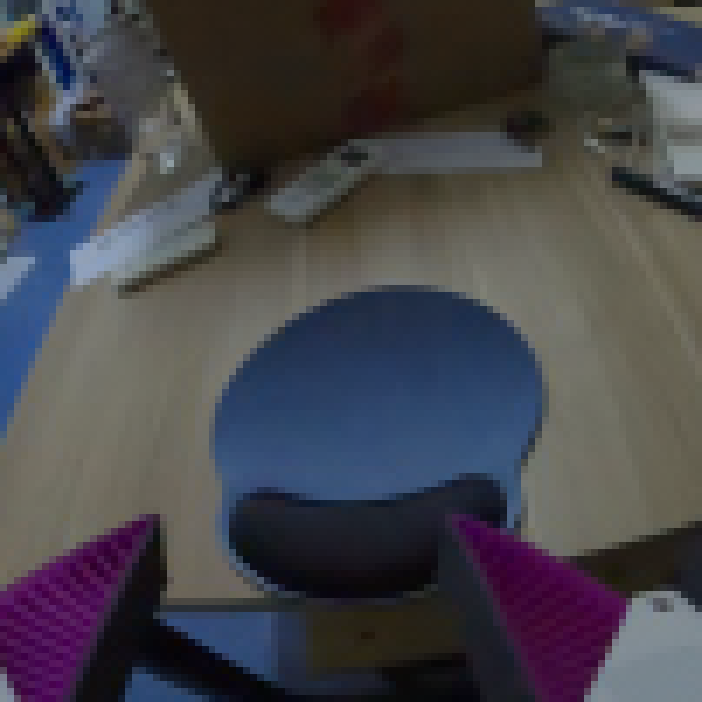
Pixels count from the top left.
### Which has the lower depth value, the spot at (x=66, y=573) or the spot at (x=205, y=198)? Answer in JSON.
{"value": "spot at (x=66, y=573)"}

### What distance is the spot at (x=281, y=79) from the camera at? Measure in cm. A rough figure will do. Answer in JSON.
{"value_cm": 61}

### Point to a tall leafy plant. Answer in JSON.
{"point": null}

